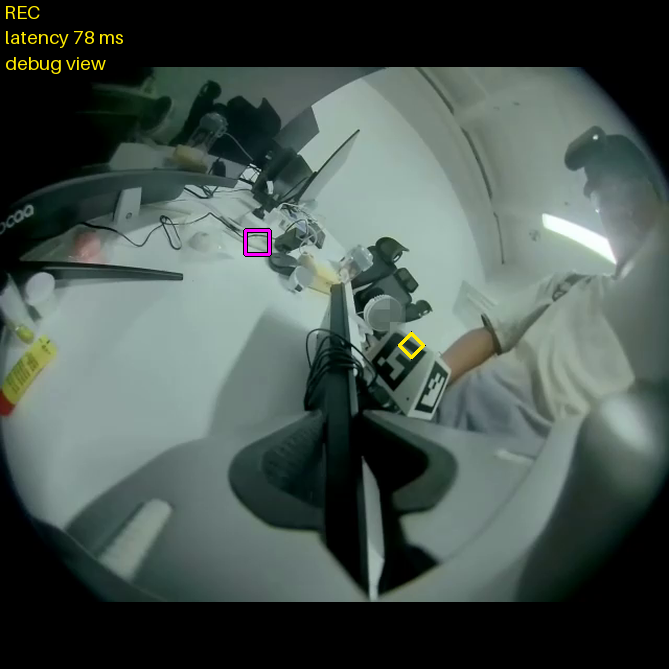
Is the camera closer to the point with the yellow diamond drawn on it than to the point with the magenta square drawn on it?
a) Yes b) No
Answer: a
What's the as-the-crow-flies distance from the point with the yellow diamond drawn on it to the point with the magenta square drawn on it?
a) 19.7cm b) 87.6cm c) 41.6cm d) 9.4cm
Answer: c
